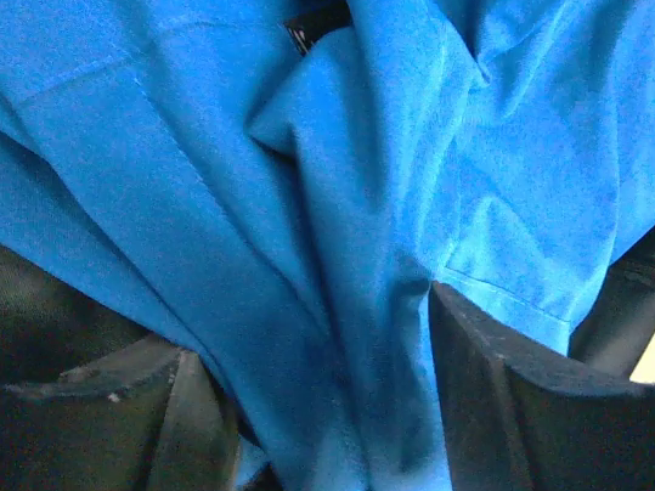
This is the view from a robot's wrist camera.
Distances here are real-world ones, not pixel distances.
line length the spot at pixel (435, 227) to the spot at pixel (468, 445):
63 millimeters
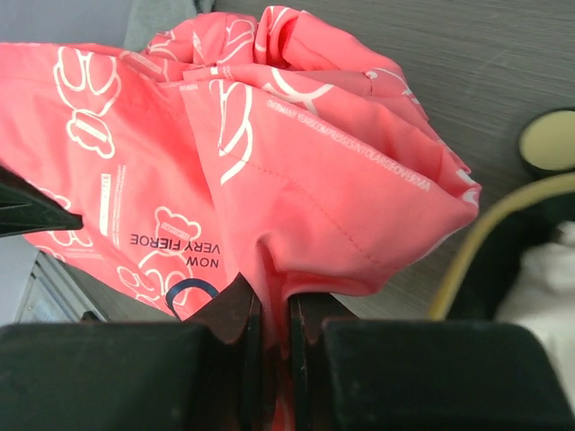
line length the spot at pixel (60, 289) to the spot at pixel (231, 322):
748 millimeters
